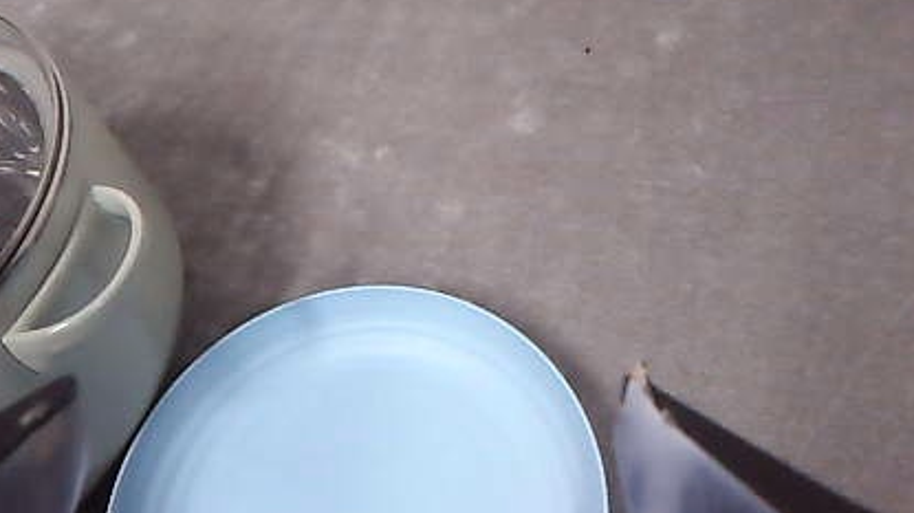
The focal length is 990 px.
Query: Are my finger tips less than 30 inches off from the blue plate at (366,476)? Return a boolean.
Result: True
